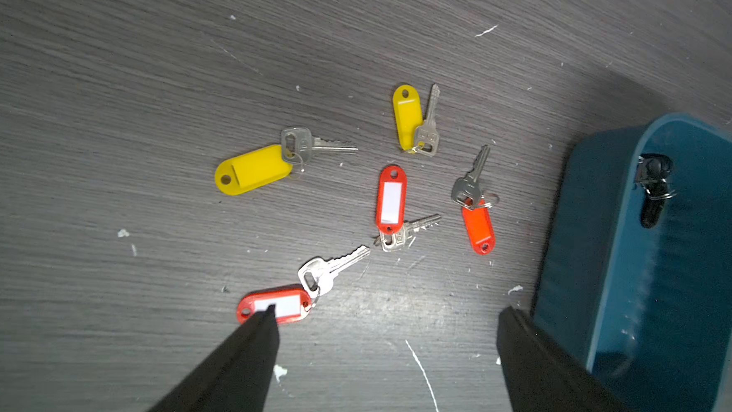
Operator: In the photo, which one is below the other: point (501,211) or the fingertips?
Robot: The fingertips appear below point (501,211) in the photo.
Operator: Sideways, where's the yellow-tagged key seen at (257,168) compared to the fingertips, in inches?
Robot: About 3.2 inches to the left, I think.
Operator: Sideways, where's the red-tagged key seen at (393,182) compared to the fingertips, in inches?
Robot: About 0.4 inches to the right, I think.
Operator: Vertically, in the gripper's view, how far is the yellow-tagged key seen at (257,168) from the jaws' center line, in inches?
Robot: Around 0.3 inches up, I think.
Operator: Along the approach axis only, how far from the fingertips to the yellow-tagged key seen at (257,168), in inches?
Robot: Close to 4.1 inches.
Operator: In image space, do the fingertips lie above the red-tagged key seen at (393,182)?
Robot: No.
